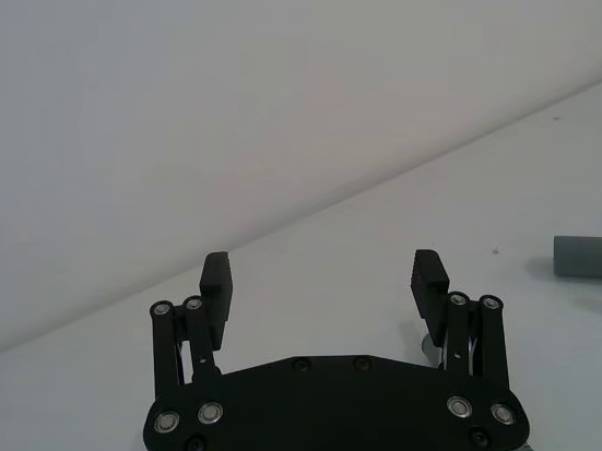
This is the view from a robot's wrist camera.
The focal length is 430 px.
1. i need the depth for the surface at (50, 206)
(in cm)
30.1 centimeters
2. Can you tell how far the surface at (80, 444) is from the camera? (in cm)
23.9 centimeters
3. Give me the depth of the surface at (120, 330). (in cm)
31.9 centimeters
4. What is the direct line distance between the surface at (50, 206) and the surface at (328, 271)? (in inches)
8.2 inches
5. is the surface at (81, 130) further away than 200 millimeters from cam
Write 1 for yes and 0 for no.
1
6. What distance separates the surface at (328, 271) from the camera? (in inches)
13.5 inches
